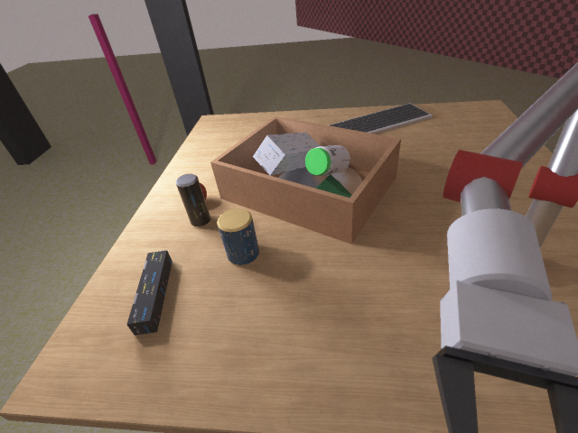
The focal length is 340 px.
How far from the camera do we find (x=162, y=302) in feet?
2.258

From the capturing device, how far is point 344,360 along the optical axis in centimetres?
56.9

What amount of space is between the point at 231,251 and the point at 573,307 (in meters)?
0.647

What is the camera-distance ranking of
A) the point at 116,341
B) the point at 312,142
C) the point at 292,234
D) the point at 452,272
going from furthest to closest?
the point at 312,142, the point at 292,234, the point at 116,341, the point at 452,272

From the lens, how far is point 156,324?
2.121 ft

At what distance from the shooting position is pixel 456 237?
30.2 centimetres

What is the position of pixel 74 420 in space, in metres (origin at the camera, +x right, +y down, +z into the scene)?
(-0.342, 0.326, 0.540)

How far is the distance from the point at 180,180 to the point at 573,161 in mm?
749

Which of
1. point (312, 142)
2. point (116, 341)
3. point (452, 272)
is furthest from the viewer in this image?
point (312, 142)

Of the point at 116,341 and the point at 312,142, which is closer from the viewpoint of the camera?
the point at 116,341

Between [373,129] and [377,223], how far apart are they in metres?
0.468

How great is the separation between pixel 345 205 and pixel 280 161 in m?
0.208

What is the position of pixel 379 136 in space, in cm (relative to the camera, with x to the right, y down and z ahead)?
(24.1, -21.2, 89.9)

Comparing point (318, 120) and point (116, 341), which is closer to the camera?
point (116, 341)

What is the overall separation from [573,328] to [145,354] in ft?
2.021

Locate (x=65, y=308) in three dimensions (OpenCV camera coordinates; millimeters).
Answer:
(-988, 405, 1496)

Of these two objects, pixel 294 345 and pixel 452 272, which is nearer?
pixel 452 272

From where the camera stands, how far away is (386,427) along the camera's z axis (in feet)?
1.602

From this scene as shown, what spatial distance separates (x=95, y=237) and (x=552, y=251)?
6.474 ft

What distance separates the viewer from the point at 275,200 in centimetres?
82.8

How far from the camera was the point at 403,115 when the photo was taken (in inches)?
47.61

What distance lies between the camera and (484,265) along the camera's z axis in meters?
0.263

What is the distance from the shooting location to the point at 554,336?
0.238 m
